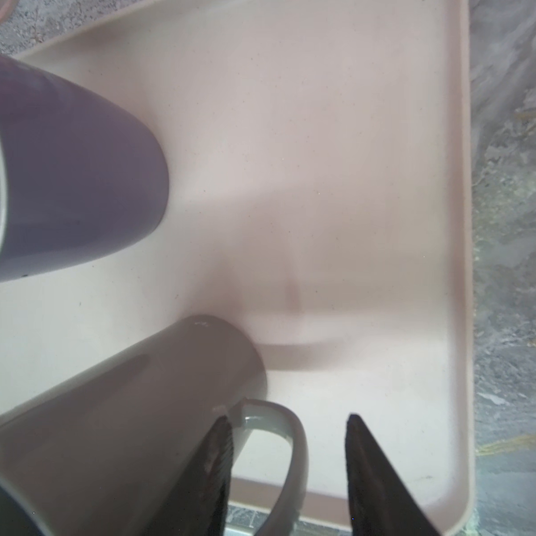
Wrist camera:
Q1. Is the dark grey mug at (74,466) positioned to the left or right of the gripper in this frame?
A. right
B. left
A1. B

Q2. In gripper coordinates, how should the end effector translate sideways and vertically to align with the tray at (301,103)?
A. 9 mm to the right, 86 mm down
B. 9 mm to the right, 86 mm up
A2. B

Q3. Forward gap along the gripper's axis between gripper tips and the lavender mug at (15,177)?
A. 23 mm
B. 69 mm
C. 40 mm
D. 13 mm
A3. C

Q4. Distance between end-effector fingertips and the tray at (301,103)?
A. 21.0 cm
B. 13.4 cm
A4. B

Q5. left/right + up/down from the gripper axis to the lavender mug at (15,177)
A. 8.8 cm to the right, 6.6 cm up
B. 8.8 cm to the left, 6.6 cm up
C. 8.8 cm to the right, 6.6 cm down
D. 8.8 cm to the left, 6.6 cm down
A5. B

